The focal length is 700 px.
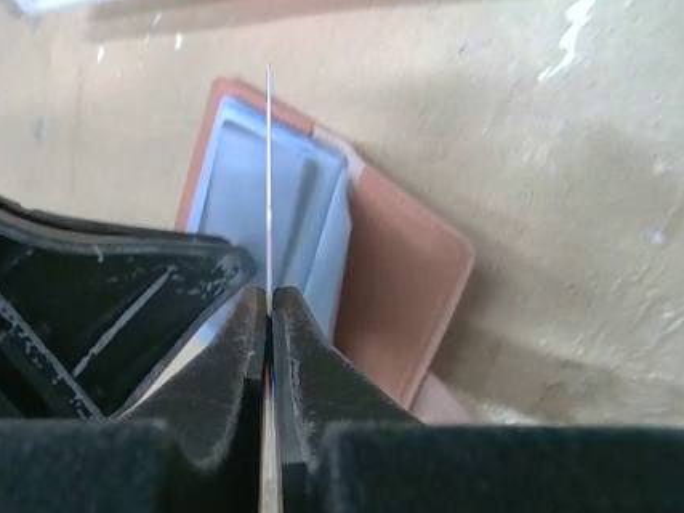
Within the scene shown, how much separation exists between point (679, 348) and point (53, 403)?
6.94 inches

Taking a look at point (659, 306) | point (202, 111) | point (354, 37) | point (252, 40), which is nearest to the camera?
point (659, 306)

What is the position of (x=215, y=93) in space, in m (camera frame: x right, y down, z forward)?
(-0.055, -0.070, 0.295)

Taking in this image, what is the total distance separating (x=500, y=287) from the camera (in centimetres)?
21.5

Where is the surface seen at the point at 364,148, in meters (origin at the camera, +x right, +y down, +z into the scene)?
(0.007, -0.038, 0.247)

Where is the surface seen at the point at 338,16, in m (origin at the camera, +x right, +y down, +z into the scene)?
(-0.002, -0.087, 0.251)

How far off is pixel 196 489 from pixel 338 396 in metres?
0.046

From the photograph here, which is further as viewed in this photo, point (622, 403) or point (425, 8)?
point (425, 8)

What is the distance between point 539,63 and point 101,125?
245 mm

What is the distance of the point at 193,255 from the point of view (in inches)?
9.45

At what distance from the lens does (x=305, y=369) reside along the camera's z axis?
0.097 m

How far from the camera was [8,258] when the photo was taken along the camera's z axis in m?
0.197

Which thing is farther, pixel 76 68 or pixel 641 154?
pixel 76 68

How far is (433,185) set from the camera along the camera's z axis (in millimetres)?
229

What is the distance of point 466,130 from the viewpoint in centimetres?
22.0

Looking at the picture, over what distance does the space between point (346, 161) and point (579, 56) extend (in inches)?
3.37

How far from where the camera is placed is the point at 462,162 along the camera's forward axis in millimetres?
222

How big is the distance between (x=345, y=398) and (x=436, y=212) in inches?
5.84

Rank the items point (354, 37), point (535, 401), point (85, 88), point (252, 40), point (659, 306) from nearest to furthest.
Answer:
point (659, 306)
point (535, 401)
point (354, 37)
point (252, 40)
point (85, 88)

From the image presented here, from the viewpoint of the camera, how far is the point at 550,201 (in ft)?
0.668

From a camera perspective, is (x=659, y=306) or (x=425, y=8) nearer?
(x=659, y=306)

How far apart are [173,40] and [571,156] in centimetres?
19.8

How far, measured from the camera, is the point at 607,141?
0.631 ft
